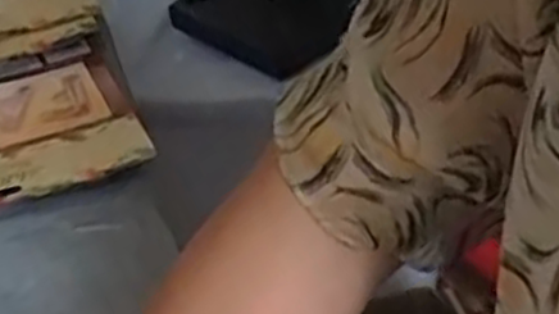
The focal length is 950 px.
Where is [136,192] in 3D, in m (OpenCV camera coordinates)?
(-0.087, 0.022, 0.575)

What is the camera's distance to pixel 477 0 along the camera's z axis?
0.34 m

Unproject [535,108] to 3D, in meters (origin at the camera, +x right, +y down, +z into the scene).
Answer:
(0.085, -0.016, 0.323)

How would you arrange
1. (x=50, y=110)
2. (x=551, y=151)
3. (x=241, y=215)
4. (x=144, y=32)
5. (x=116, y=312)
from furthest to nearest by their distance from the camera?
1. (x=144, y=32)
2. (x=50, y=110)
3. (x=116, y=312)
4. (x=241, y=215)
5. (x=551, y=151)

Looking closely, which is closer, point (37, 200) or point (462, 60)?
point (462, 60)

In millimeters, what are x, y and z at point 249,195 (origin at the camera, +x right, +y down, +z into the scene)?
(-13, 17, 412)

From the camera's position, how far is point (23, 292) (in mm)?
506

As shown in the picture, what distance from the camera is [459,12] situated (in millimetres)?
348

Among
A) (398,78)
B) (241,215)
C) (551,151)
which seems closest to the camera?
(551,151)

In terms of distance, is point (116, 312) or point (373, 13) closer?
point (373, 13)

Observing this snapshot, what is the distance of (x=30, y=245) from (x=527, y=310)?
0.30 metres

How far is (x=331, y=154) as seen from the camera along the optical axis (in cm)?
39.2

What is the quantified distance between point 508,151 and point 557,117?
55mm

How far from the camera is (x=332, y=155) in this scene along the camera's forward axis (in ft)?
1.28

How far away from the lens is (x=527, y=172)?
0.33m

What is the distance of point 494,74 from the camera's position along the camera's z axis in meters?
0.35

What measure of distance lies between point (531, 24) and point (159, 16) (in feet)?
2.14

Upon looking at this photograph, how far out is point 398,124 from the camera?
0.37 m

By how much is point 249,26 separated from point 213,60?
0.05m

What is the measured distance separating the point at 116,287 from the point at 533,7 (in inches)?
11.27

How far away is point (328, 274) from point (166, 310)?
69 mm

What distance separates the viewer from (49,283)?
513 millimetres

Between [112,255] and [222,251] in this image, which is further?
[112,255]
